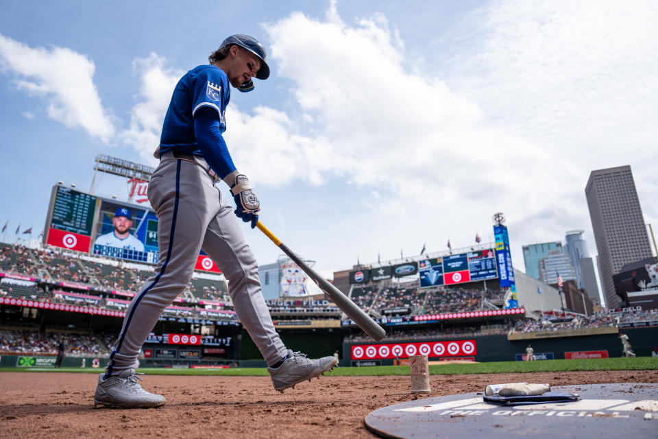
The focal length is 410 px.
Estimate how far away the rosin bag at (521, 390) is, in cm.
250.4
